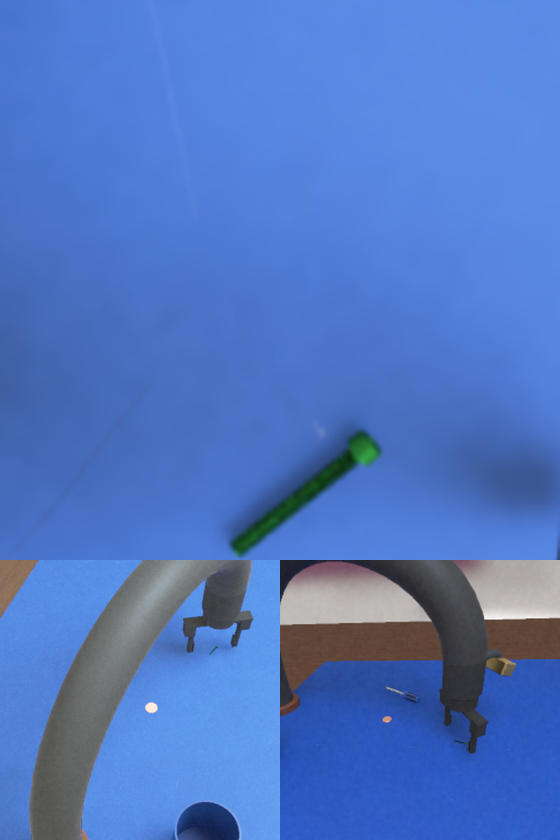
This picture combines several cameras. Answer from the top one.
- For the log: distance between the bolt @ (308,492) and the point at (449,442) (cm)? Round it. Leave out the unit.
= 2
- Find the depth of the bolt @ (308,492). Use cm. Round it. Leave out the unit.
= 15
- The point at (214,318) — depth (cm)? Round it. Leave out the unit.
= 14
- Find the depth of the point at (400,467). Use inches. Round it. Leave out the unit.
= 6
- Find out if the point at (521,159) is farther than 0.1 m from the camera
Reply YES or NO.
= YES
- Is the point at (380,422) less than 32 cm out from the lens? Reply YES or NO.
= YES
